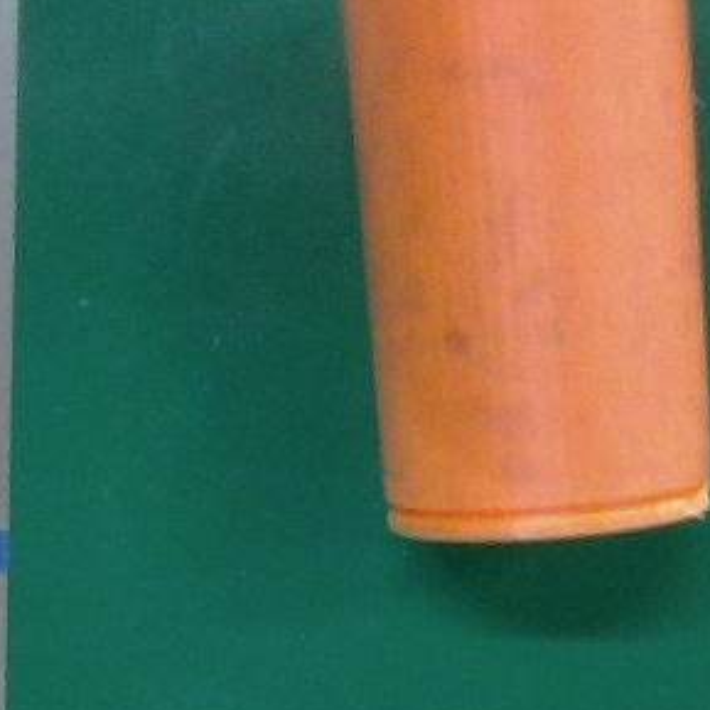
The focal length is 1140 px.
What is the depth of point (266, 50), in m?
0.171
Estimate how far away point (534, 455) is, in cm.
14.3
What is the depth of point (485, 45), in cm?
13.7
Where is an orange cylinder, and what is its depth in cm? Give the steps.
Position in the image: (522, 77)
Edges: (363, 234), (697, 215)
Apparent span = √((697 - 363)² + (234 - 215)²) = 335 px
True span ≈ 4.4 cm
Distance from the camera = focal length × true span / apparent span = 1140 × 4.4 / 335 = 15.0 cm
